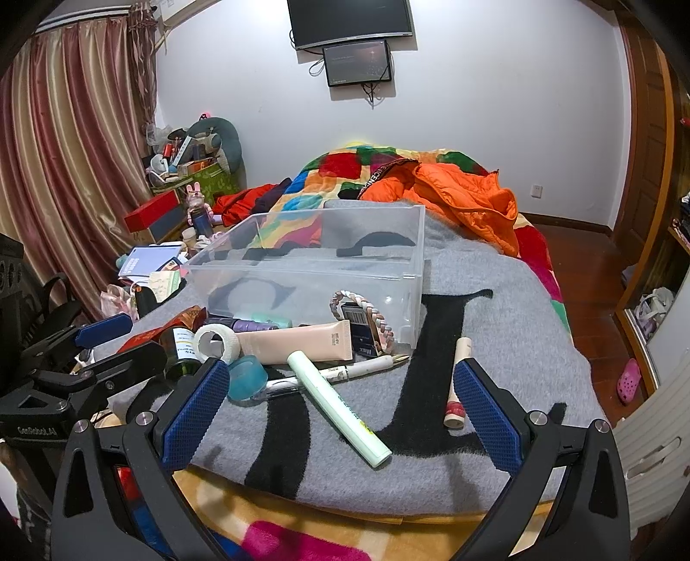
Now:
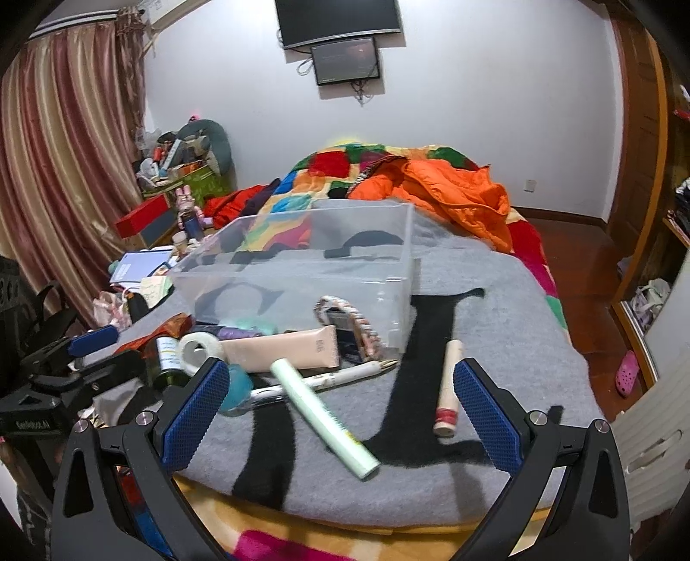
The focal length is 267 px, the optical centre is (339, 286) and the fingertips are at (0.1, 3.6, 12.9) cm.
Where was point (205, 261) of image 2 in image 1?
[217, 256]
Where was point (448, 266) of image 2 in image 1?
[457, 267]
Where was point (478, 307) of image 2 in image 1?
[486, 307]
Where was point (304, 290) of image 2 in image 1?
[316, 286]
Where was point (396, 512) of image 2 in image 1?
[406, 500]
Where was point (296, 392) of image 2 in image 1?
[312, 382]
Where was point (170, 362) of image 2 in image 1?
[185, 352]
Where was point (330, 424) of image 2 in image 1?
[344, 414]
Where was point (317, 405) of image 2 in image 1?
[332, 396]
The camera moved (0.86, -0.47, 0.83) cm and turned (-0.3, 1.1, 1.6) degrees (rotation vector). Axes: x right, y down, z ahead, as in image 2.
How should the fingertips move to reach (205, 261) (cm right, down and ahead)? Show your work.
Match in image 1: (217, 256)
Lens distortion: small
Corrected for the turn = (217, 256) rotated by (0.3, -1.1, -1.6) degrees = (210, 258)
Disparity in x = 210 − 205 = 5 px, too small to triangulate
Depth by eye ≈ 31.7 cm
Right of the camera ≈ -17.5 cm
Down from the camera ≈ -3.3 cm
From the fingertips = (right, down, depth) − fingertips = (-17.5, -3.3, 31.7) − (0.1, 3.6, 12.9) = (-17.6, -6.9, 18.8) cm
Is that point where the fingertips would close? no
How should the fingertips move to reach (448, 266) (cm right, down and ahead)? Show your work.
Match in image 1: (457, 267)
Lens distortion: small
Corrected for the turn = (457, 267) rotated by (0.3, -1.1, -1.6) degrees = (450, 263)
Disparity in y = 263 − 266 = -3 px, too small to triangulate
Depth by eye ≈ 30.7 cm
Right of the camera ≈ 13.3 cm
Down from the camera ≈ -2.4 cm
From the fingertips = (right, down, depth) − fingertips = (13.3, -2.4, 30.7) − (0.1, 3.6, 12.9) = (13.2, -6.0, 17.8) cm
Is that point where the fingertips would close? no
